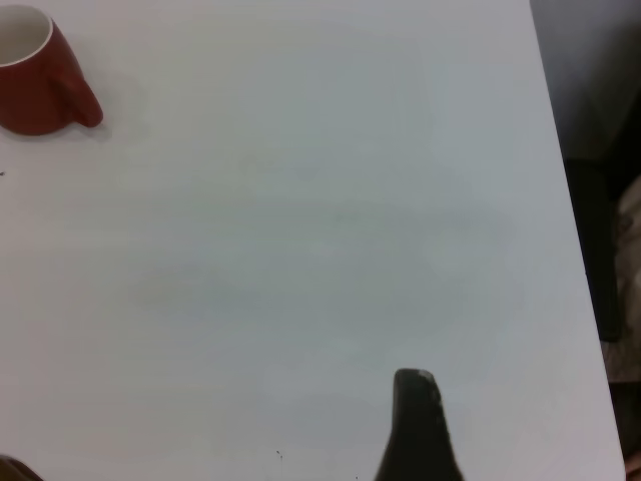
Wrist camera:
The red cup: more than 280 millimetres from the lens or not? Answer yes or no. Don't guess: give "none" if it isn't shown. -> Yes.
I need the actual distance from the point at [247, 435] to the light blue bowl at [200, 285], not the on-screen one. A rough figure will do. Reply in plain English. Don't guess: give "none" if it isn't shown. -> none
